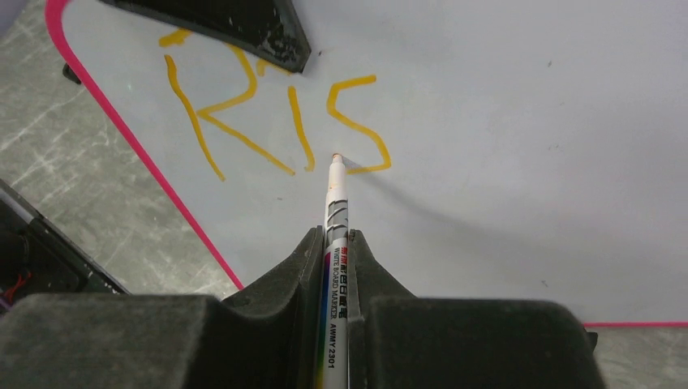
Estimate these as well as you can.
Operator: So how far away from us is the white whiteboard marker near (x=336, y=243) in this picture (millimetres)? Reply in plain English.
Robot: In this image, the depth of the white whiteboard marker near (x=336, y=243) is roughly 132mm.
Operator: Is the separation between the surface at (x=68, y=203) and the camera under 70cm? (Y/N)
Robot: Y
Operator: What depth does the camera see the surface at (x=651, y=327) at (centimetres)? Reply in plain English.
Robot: The range from the camera to the surface at (x=651, y=327) is 30.2cm.
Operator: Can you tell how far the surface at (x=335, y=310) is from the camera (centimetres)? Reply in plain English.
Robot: In this image, the depth of the surface at (x=335, y=310) is roughly 10.6cm.
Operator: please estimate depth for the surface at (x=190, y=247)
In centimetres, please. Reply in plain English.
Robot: From where the picture was taken, the surface at (x=190, y=247) is about 39.2cm away.
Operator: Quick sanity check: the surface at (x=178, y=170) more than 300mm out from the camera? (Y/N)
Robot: N
